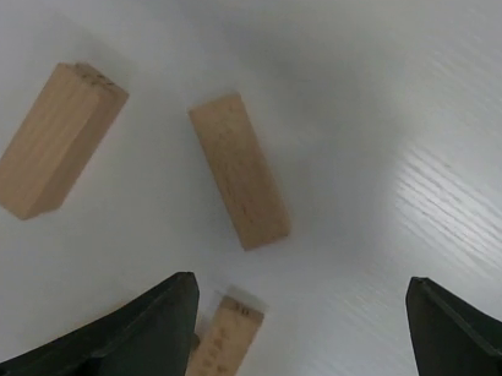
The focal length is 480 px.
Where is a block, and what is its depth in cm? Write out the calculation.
Position in the image: (222, 125)
Endpoints: (213, 102), (270, 243)
Span in pixels = √((270 - 213)² + (243 - 102)²) = 152 px
Real span ≈ 7.3 cm
Distance from the camera = focal length × real span / span in pixels = 480 × 7.3 / 152 = 23.1 cm
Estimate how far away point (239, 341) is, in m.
0.254
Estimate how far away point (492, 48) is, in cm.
22.7
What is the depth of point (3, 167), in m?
0.225
